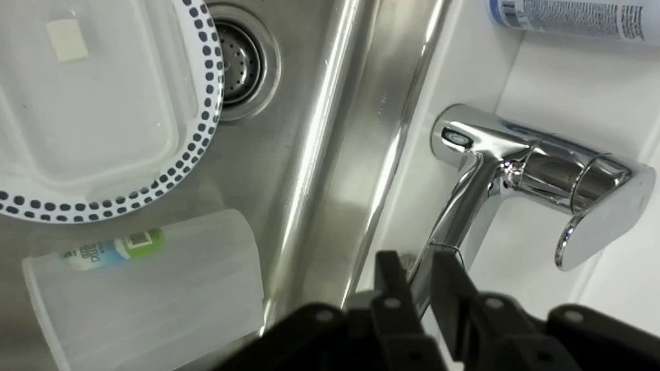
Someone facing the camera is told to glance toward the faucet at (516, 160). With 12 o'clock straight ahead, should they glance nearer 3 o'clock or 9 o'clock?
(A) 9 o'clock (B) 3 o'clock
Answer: (A) 9 o'clock
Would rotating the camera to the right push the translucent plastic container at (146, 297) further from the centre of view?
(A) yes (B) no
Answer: (A) yes
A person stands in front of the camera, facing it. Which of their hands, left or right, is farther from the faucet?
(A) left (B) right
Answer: (B) right
